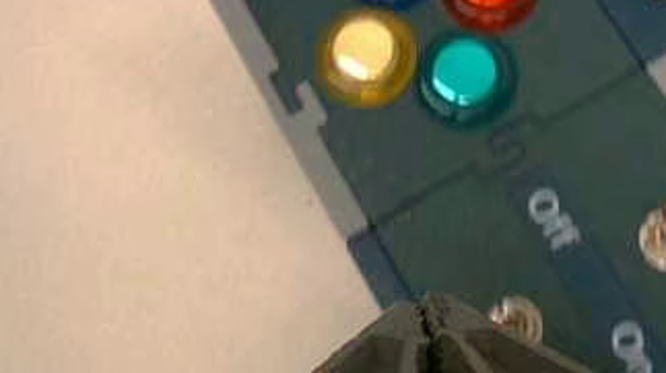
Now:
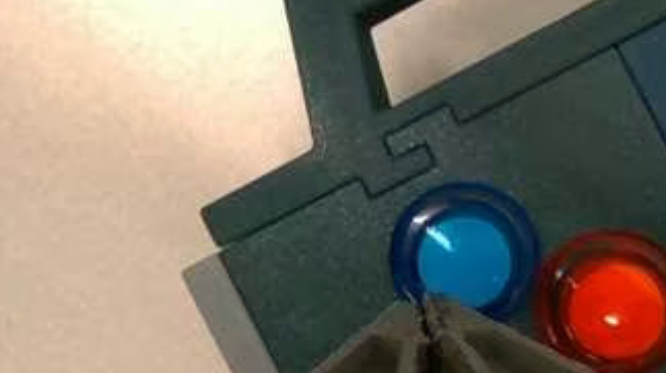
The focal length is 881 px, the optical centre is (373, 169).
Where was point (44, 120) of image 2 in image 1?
[107, 7]
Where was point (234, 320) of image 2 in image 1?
[243, 24]
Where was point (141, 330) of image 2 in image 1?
[175, 152]
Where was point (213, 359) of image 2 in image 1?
[230, 169]
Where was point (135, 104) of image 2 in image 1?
out of view
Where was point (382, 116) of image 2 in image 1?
out of view
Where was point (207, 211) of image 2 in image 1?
out of view
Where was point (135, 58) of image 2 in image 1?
out of view
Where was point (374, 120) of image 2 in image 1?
out of view
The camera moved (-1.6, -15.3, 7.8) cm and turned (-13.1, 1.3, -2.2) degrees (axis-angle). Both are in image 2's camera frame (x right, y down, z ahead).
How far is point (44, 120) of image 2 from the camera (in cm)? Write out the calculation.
Match in image 1: (107, 7)
Lens distortion: small
With the camera's turn undone = (107, 7) rotated by (13.1, -1.3, 2.2) degrees = (75, -228)
Shift in y = -228 − 120 = -348 px
Pixels from centre = -228 − 169 = -397 px
Depth = (focal length × move down − pixels from centre × move ahead) ÷ shift = (881 × (-15.3) − (-397) × 7.8) ÷ (-348) = (-13479.3 − (-3096.6)) ÷ (-348) = -10382.7 ÷ (-348) = 29.8 cm
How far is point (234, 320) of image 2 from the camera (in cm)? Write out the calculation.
Match in image 1: (243, 24)
Lens distortion: small
With the camera's turn undone = (243, 24) rotated by (13.1, -1.3, 2.2) degrees = (223, -202)
Shift in y = -202 − 320 = -522 px
Pixels from centre = -202 − 169 = -371 px
Depth = (focal length × move down − pixels from centre × move ahead) ÷ shift = (881 × (-15.3) − (-371) × 7.8) ÷ (-522) = (-13479.3 − (-2893.8)) ÷ (-522) = -10585.5 ÷ (-522) = 20.3 cm
